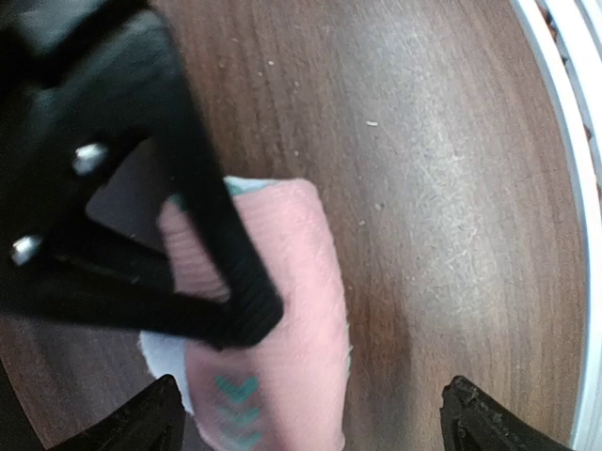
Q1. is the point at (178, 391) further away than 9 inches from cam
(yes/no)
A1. No

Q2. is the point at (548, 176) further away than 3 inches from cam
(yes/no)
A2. Yes

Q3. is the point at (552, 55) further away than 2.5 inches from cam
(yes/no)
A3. Yes

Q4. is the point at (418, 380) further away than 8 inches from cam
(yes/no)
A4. No

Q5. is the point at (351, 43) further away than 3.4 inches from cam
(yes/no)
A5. Yes

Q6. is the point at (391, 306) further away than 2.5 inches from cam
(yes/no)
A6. Yes

